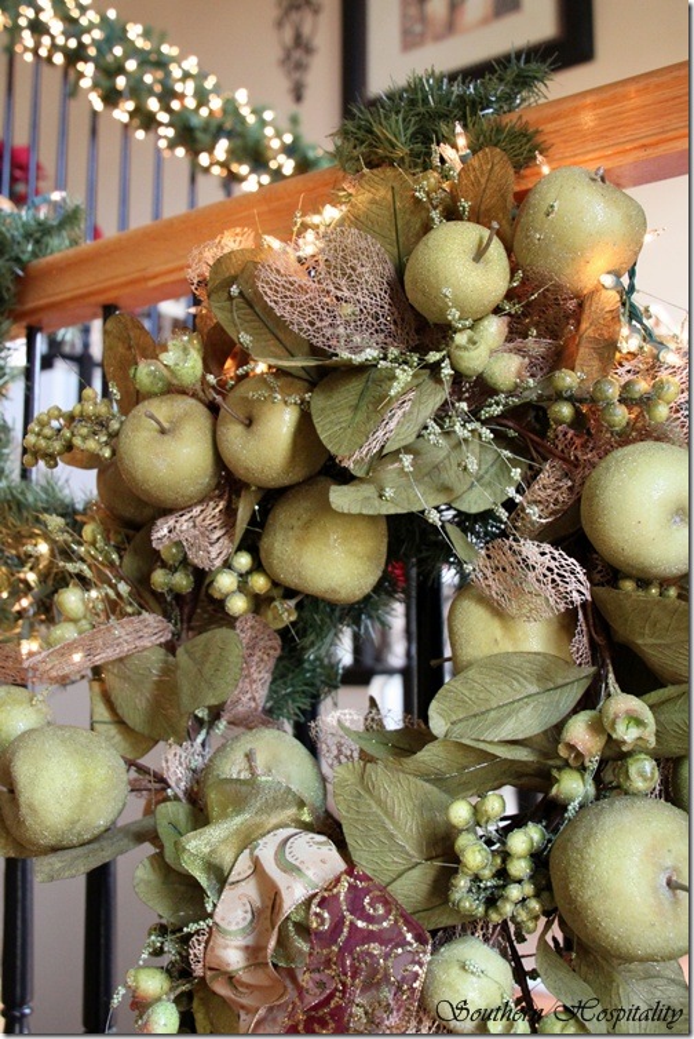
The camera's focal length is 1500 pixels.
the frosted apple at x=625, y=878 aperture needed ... 8.0cm
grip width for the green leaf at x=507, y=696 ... 4.7cm
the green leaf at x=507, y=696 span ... 9.0cm
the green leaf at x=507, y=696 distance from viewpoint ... 79.5cm
